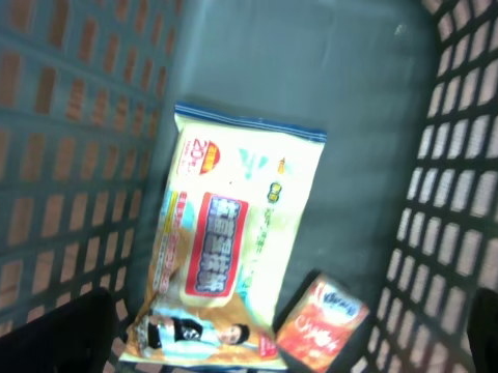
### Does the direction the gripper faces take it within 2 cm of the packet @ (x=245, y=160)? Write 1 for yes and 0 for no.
0

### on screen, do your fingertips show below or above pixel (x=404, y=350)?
Above.

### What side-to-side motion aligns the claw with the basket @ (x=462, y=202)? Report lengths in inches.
Right: 4.6 in.

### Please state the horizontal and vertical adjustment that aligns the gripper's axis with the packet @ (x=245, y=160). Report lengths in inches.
Left: 1.4 in and down: 1.4 in.

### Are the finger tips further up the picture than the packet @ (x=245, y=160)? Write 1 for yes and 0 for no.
0.

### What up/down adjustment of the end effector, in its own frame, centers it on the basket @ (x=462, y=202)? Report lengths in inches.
Down: 1.4 in.

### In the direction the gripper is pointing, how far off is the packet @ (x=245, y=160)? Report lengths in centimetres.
20.6 cm.

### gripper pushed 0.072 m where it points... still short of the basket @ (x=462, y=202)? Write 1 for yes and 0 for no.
1

